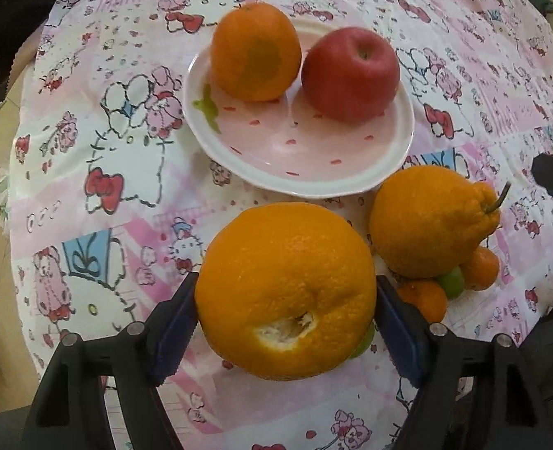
Prompt: The spot at pixel 229,256 — depth?
a: 41 mm
b: 86 mm
Response: b: 86 mm

Prompt: The spot at pixel 424,331 — depth?
a: 26 mm
b: 115 mm
c: 42 mm
d: 70 mm
Response: d: 70 mm

Prompt: The spot at pixel 437,189 — depth?
a: 127 mm
b: 67 mm
c: 35 mm
d: 18 mm
Response: a: 127 mm

Prompt: The spot at pixel 214,242 — depth?
a: 47 mm
b: 96 mm
c: 197 mm
d: 401 mm
Response: b: 96 mm

Prompt: The spot at pixel 223,108 — depth?
a: 58 mm
b: 106 mm
c: 193 mm
Response: c: 193 mm

